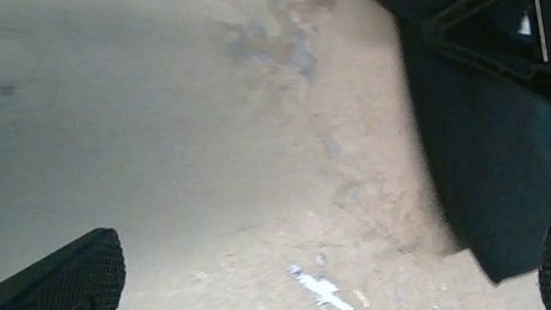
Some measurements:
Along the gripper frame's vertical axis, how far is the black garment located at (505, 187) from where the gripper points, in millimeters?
Down by 77mm.
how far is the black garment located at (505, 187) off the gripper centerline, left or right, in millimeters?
Right by 88mm.
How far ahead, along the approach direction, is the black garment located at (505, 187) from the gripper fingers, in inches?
4.6in.
